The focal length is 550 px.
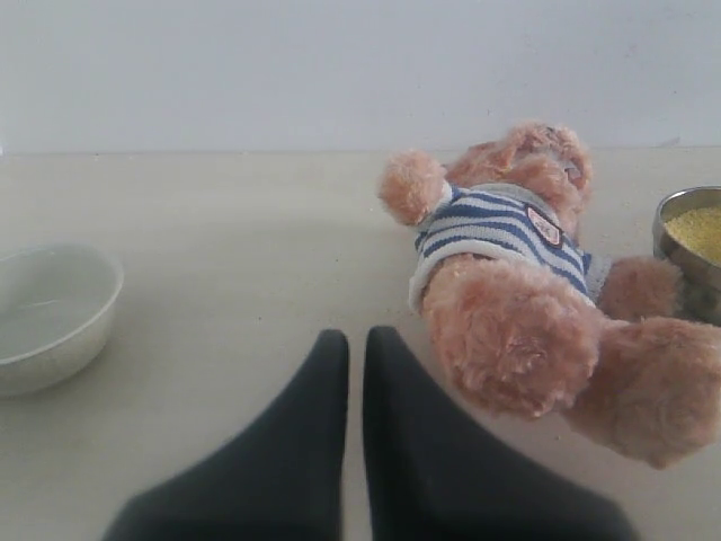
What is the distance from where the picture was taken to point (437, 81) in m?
0.645

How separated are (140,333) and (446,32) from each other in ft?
1.459

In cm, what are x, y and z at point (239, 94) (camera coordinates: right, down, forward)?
(-14.2, -18.1, 66.5)

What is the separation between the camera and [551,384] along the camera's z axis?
0.214 m

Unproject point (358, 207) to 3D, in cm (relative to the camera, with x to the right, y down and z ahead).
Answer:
(0.1, -3.9, 57.2)

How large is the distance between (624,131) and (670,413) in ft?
1.723

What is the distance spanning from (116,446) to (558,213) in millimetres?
326

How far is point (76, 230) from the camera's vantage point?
0.550 metres

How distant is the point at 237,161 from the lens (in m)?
0.681

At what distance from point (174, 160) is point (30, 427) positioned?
1.341 ft

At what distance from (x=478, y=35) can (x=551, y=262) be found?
0.366 meters

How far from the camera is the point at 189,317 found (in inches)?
17.02

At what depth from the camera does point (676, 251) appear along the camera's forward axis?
0.389 metres

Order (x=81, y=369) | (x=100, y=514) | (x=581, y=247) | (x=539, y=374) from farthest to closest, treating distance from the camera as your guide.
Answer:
1. (x=581, y=247)
2. (x=81, y=369)
3. (x=100, y=514)
4. (x=539, y=374)

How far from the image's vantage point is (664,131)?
0.664m

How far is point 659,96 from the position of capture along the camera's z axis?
64.2cm

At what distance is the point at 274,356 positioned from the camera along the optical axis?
0.393m

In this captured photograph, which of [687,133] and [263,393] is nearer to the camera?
[263,393]

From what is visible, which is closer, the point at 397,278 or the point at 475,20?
the point at 397,278

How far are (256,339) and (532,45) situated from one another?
0.448 metres

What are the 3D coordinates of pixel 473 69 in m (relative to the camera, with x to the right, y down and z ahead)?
(0.132, -0.201, 0.636)

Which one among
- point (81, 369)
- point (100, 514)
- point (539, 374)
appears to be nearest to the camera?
point (539, 374)

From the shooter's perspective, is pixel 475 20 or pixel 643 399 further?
pixel 475 20
